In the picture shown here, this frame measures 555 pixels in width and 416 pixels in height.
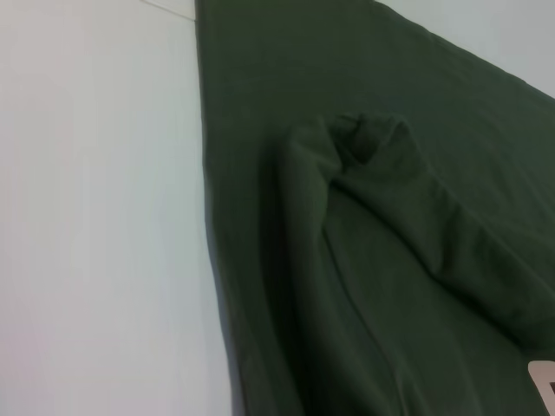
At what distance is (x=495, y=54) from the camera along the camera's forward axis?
1.884 ft

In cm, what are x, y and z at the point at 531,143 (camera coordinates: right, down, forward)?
(23.2, -6.1, 47.7)

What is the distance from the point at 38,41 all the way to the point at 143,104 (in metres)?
0.052

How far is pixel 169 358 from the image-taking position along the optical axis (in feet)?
0.613

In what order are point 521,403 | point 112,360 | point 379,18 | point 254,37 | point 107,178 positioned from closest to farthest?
point 112,360, point 107,178, point 521,403, point 254,37, point 379,18

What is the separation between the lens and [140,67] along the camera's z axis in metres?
0.264

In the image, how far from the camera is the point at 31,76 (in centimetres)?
22.5

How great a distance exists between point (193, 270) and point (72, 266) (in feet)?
0.153

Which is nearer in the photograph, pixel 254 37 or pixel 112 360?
pixel 112 360

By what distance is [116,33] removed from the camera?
0.882ft

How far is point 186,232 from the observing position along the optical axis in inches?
8.72

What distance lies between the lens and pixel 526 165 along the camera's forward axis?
0.444 metres

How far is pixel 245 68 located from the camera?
1.025 feet

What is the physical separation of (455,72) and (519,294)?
9.34 inches

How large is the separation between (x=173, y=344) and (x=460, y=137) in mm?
305

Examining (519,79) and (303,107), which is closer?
(303,107)

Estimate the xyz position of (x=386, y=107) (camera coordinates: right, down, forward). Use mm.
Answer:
(82, -75, 378)

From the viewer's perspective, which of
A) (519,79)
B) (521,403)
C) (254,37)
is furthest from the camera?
(519,79)

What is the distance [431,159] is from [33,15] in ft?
0.847

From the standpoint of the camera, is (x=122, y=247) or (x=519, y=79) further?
(x=519, y=79)

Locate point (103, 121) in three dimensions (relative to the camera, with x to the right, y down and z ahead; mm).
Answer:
(-73, -39, 232)

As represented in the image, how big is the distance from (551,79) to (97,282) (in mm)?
619

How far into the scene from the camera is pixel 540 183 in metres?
0.438
